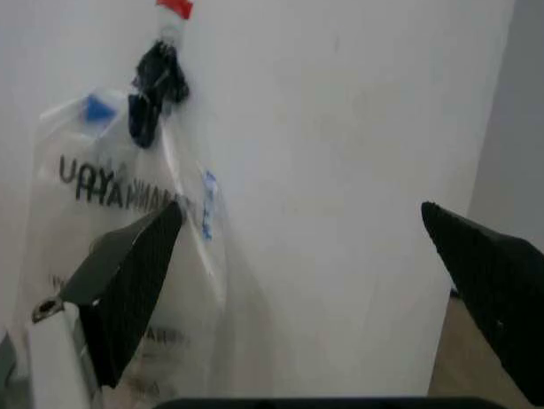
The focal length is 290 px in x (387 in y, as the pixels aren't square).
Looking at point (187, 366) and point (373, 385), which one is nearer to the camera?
point (187, 366)

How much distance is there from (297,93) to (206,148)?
0.519ft

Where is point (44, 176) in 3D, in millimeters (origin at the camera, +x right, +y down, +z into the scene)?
(-350, -33, 436)

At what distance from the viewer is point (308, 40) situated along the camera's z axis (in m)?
0.444

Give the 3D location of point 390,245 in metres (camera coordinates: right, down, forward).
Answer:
(0.189, 0.049, 0.461)

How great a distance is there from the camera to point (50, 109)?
0.474m

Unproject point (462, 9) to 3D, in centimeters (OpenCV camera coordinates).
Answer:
(28.3, -21.8, 42.7)

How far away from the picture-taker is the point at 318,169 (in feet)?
1.503

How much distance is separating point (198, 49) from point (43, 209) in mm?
307

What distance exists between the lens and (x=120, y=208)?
0.449m

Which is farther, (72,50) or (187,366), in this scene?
(72,50)

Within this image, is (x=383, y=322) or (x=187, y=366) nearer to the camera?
(x=187, y=366)

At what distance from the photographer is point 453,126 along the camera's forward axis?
0.442 meters

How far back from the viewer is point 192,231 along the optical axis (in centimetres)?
39.9

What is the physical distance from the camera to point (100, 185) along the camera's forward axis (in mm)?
441

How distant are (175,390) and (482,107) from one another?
0.555 m

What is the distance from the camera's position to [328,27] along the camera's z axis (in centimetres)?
44.1

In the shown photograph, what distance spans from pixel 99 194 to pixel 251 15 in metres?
0.314

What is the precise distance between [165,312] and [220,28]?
0.332 m

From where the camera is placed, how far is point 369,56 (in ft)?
1.447

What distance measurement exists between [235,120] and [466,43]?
0.362m
